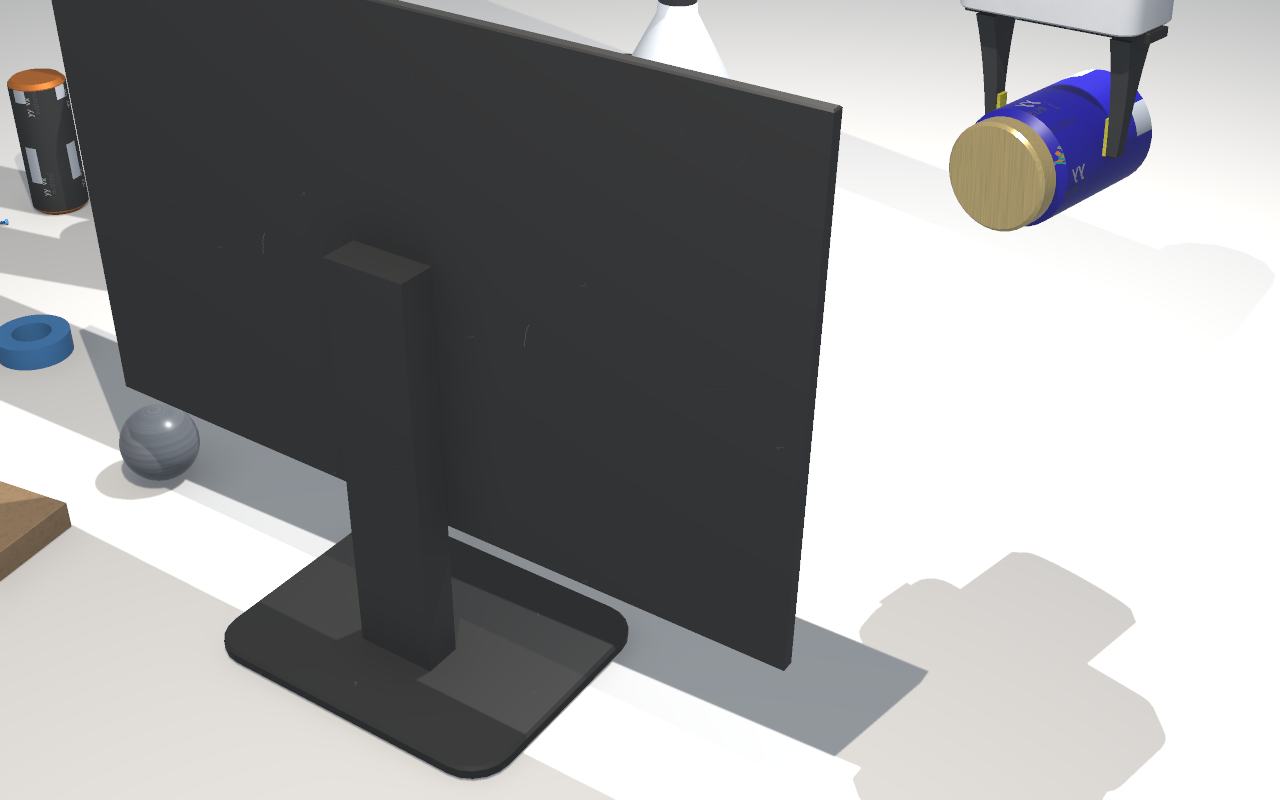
From the look of it, the spot at (1143, 632) is 99.5 cm from the camera.
Of the ball located at (159, 442) and the jar located at (1044, 153), the more distant from the viewpoint is the ball.
Between the spot at (131, 397) and the can located at (48, 140), the one more in the foreground is the spot at (131, 397).
The distance from the camera to the spot at (163, 385) is 100.7 cm.
The actual distance between the spot at (1143, 632) and the jar located at (1044, 153) is close to 34.3 cm.
The spot at (689, 508) appears at a camera distance of 78.8 cm.
The segment joining the ball located at (159, 442) and the spot at (254, 404) has a length of 16.3 cm.
